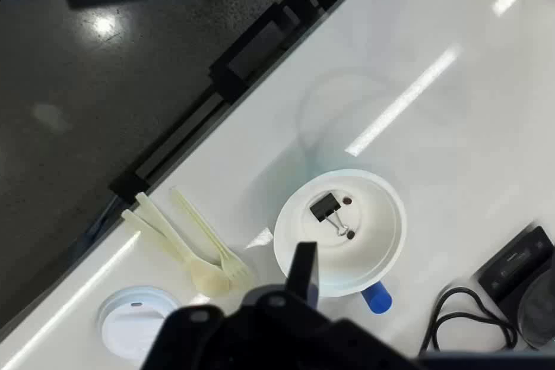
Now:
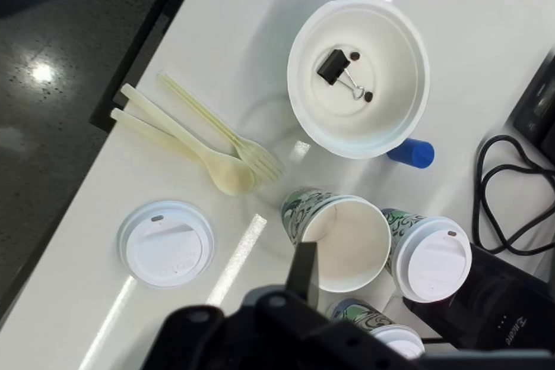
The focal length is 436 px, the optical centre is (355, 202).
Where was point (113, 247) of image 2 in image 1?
[93, 316]
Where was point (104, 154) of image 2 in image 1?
[107, 243]
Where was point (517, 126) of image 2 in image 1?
[481, 282]
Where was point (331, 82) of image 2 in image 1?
[320, 219]
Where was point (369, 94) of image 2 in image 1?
[352, 233]
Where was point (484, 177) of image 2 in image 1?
[440, 318]
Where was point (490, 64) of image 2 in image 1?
[471, 225]
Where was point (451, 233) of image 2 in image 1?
out of view
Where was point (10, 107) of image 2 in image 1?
[58, 87]
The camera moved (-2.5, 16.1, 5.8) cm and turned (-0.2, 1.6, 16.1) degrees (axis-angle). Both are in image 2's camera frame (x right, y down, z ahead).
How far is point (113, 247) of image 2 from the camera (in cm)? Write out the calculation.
Match in image 1: (93, 316)
Lens distortion: small
Without the rotation = (93, 316) rotated by (0.2, -1.6, -16.1) degrees = (119, 387)
Shift in y = 387 − 247 = 140 px
Pixels from centre = 387 − 202 = 185 px
Depth = (focal length × move down − pixels from centre × move ahead) ÷ shift = (436 × 16.1 − 185 × 5.8) ÷ 140 = (7019.6 − 1073) ÷ 140 = 5946.6 ÷ 140 = 42.5 cm
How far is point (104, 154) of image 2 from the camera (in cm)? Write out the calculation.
Match in image 1: (107, 243)
Lens distortion: small
Without the rotation = (107, 243) rotated by (0.2, -1.6, -16.1) degrees = (112, 312)
Shift in y = 312 − 154 = 158 px
Pixels from centre = 312 − 202 = 110 px
Depth = (focal length × move down − pixels from centre × move ahead) ÷ shift = (436 × 16.1 − 110 × 5.8) ÷ 158 = (7019.6 − 638) ÷ 158 = 6381.6 ÷ 158 = 40.4 cm
